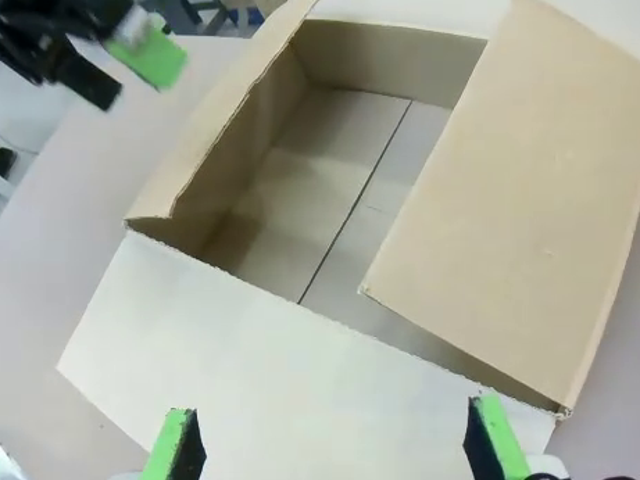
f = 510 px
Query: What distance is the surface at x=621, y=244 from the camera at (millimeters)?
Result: Roughly 210 mm.
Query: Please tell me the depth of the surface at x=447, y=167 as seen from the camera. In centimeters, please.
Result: Roughly 22.4 cm.
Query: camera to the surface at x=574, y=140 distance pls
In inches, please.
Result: Roughly 9.0 in.
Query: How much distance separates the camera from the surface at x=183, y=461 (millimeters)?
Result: Roughly 111 mm.
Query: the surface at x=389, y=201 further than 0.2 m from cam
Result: Yes.
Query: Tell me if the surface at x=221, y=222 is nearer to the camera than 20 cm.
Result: No.
